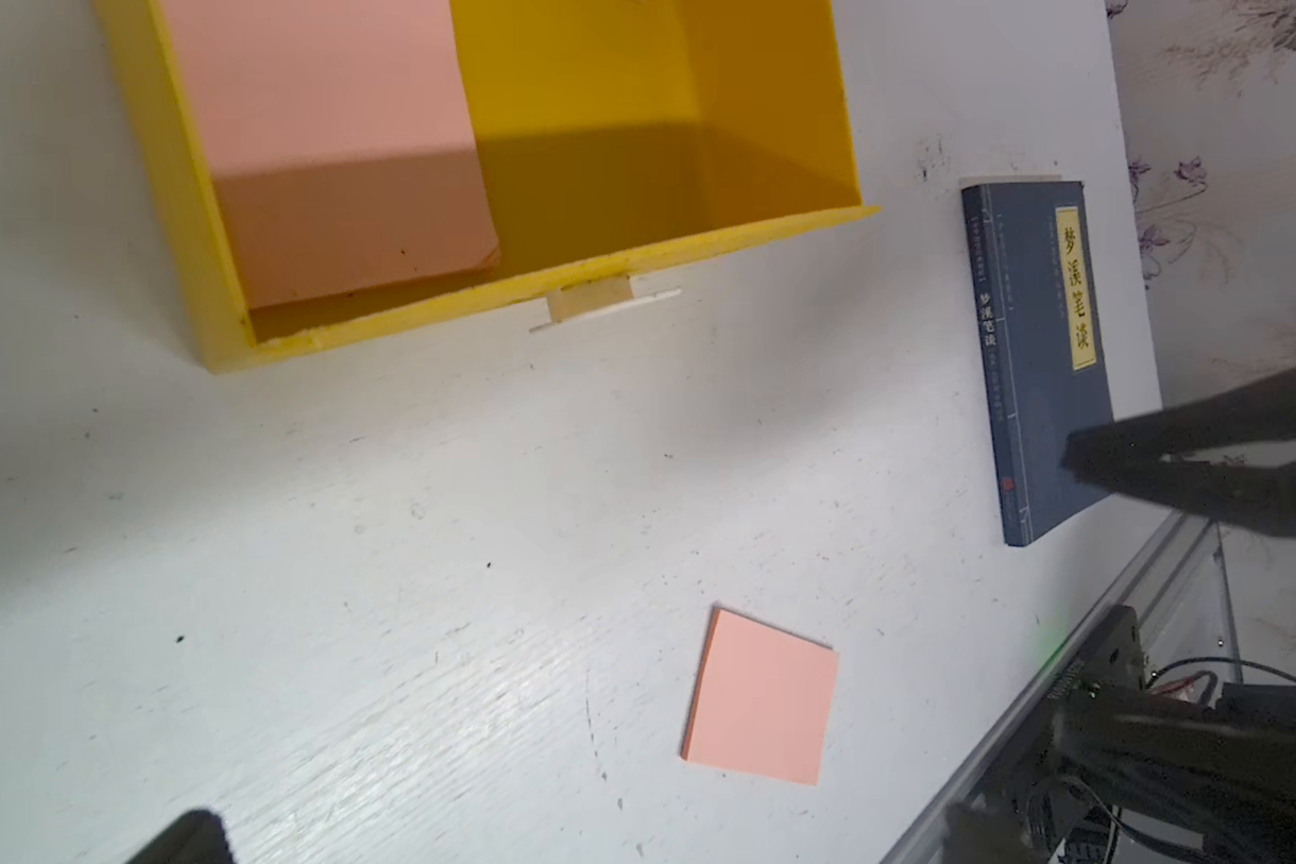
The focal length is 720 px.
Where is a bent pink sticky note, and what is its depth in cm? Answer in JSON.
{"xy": [313, 49], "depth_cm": 18.4}
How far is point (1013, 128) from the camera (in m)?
0.420
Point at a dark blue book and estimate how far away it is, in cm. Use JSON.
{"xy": [1029, 222], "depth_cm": 40.8}
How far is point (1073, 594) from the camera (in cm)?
45.1
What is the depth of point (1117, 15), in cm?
57.5
